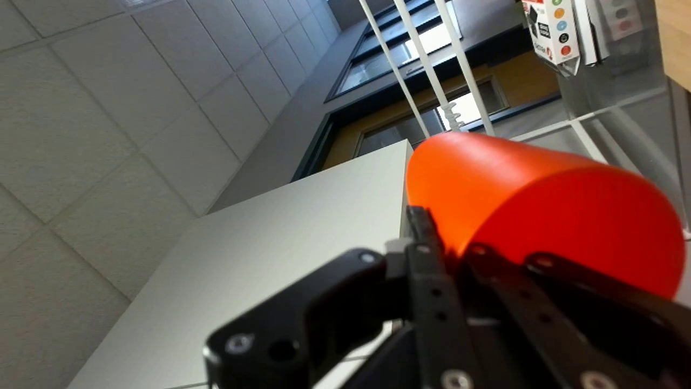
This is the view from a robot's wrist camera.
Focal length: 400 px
Prompt: how far is the spot at pixel (x=271, y=126) from the spot at pixel (x=245, y=291) in real life
Use cm.
Response: 200

Prompt: how far past the spot at pixel (x=162, y=207) is the spot at pixel (x=479, y=38), depth-wise
Use cm.
Response: 137

Prompt: In terms of distance from the camera, does the spot at pixel (x=271, y=126) exceed the spot at pixel (x=245, y=291)?
Response: Yep

Prompt: What's the camera depth reading for the spot at pixel (x=217, y=279) in cm?
Response: 105

Prompt: Next, the distance between the spot at pixel (x=217, y=279) and the spot at pixel (x=487, y=189). Use cm.
Response: 102

Prompt: How far apart are the spot at pixel (x=537, y=86) and the spot at pixel (x=479, y=38) in real space, point to point in cm?
Response: 61

Prompt: Which of these two is further from the camera: the spot at pixel (x=487, y=189), the spot at pixel (x=537, y=86)?
Response: spot at pixel (x=537, y=86)

